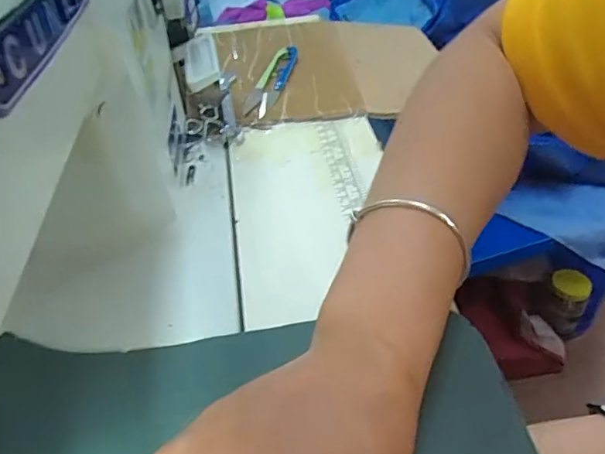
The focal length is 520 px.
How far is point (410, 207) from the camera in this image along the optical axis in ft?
0.822

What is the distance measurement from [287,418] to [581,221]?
607mm

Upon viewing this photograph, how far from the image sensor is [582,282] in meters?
1.031

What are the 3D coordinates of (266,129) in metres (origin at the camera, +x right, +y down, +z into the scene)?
(-0.031, -0.084, 0.444)

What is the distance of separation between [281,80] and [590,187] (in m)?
0.447

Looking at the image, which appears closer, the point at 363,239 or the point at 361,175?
the point at 363,239

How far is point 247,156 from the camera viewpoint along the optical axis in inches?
16.41

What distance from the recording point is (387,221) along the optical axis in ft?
0.815

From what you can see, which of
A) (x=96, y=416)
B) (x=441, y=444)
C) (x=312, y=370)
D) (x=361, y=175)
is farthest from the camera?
(x=361, y=175)

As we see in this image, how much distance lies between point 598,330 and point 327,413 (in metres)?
1.127

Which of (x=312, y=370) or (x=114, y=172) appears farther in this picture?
(x=114, y=172)

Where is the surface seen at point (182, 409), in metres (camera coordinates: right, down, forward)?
(-0.064, 0.097, 0.277)

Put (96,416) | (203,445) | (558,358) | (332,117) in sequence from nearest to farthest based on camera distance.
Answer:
(203,445)
(96,416)
(332,117)
(558,358)

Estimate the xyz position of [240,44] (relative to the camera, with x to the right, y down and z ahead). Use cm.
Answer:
(-6.8, -20.0, 56.6)

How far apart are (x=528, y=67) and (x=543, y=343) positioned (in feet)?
2.995

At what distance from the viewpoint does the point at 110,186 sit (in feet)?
1.021

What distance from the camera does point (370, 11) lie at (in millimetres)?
829

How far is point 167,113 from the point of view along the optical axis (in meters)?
0.372

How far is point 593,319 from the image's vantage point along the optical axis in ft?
3.586

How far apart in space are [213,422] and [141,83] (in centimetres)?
21.0

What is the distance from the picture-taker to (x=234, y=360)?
287mm

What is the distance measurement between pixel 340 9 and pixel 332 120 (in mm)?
474

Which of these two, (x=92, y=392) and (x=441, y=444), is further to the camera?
(x=92, y=392)
